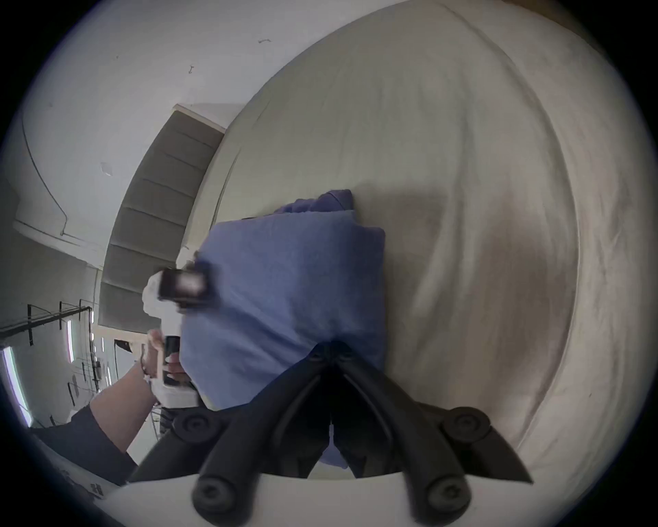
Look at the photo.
Prompt: Which of the two, the surface at 417,320 or the surface at 185,151, is further from the camera?
Response: The surface at 185,151 sits farther back.

Prompt: which of the surface at 393,206 and the surface at 480,381 does the camera see from farther away
Response: The surface at 393,206 is the more distant one.

Prompt: How far does the surface at 393,206 sit from the surface at 417,320?
Response: It comes to 6.4 cm.

Prompt: Compute the depth of the surface at 350,242 in camera coordinates.
Response: Depth: 10.9 cm.

